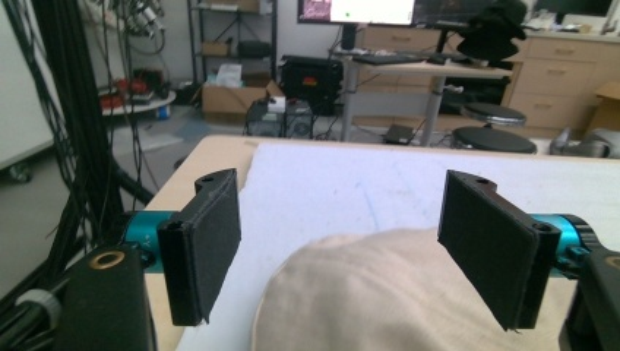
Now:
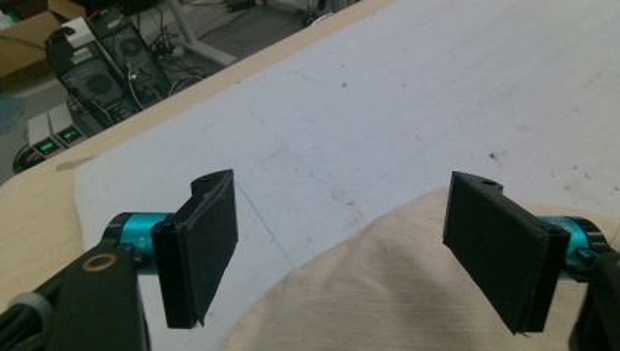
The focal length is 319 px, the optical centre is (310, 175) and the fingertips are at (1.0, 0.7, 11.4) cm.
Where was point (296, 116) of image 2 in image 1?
[427, 181]
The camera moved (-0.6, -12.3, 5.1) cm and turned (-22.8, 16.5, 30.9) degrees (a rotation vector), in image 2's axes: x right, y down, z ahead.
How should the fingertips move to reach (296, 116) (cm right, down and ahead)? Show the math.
In image 1: (427, 181)
Lens distortion: small
With the camera's turn undone = (427, 181) rotated by (22.8, -16.5, -30.9) degrees = (291, 16)
Shift in y = 16 - 116 = -100 px
Pixels from centre = 16 - 175 = -159 px
Depth = (focal length × move down - pixels from centre × move ahead) / shift = (319 × (-12.3) - (-159) × 5.1) / (-100) = (-3923.7 - (-810.9)) / (-100) = -3112.8 / (-100) = 31.1 cm
Right of the camera = (x - centre x) × depth / focal length = (296 - 310) × 31.1 / 319 = -1.4 cm
Down from the camera = (y - centre y) × depth / focal length = (116 - 175) × 31.1 / 319 = -5.8 cm
From the fingertips = (right, down, depth) - fingertips = (-1.4, -5.8, 31.1) - (1.0, 0.7, 11.4) = (-2.4, -6.5, 19.7) cm
Between the fingers? no
